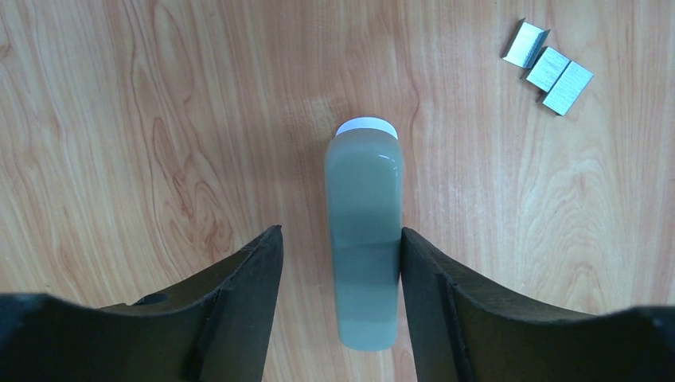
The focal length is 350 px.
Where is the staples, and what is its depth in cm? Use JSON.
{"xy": [548, 67], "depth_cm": 15.2}
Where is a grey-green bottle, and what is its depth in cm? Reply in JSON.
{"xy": [364, 183], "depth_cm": 12.4}
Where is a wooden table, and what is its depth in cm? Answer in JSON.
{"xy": [143, 119], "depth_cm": 17.2}
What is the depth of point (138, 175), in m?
0.180
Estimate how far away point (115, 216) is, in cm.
18.7
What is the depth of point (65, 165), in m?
0.180
